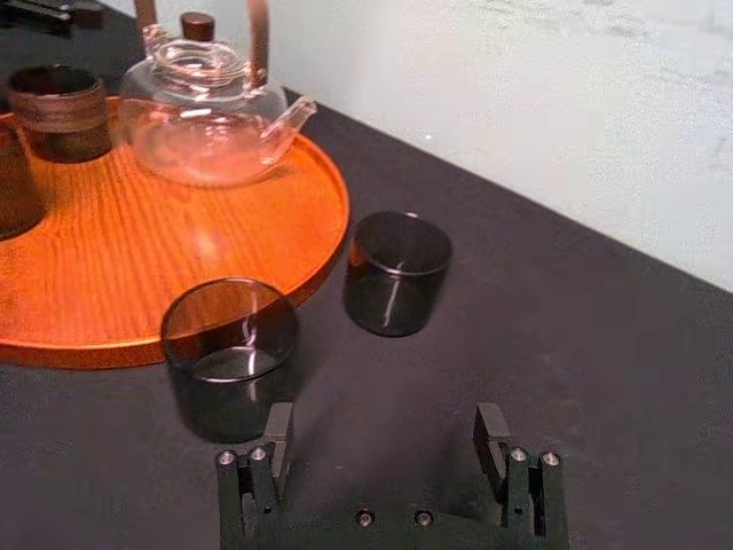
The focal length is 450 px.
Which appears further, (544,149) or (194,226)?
(544,149)

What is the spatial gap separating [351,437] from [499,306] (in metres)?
0.162

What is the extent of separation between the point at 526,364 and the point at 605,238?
0.212 m

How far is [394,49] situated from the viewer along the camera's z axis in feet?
1.635

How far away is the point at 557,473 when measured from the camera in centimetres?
14.7

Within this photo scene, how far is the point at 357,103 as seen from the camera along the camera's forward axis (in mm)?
561

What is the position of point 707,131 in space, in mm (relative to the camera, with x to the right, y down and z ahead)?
(287, -128, 379)

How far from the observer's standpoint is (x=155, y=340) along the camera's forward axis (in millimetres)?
249

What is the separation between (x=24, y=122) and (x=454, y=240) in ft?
1.201

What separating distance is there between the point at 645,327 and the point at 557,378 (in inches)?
4.35

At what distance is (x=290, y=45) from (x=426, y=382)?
1.610 feet

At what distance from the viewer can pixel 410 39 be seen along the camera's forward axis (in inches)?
18.98

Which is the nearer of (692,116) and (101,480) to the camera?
(101,480)

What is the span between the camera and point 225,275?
31.9cm

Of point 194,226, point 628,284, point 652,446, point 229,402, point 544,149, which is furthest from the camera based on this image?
point 544,149

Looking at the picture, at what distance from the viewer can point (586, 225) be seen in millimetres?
459

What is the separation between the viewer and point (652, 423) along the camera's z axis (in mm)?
285

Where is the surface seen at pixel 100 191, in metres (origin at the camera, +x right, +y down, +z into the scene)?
(-0.221, -0.074, 0.368)

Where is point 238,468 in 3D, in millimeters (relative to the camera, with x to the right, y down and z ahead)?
(-43, 62, 149)

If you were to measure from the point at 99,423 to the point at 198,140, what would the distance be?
8.93 inches

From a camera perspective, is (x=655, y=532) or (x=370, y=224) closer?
(x=655, y=532)

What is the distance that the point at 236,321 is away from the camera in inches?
10.31

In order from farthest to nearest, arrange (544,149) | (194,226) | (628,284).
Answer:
(544,149), (628,284), (194,226)
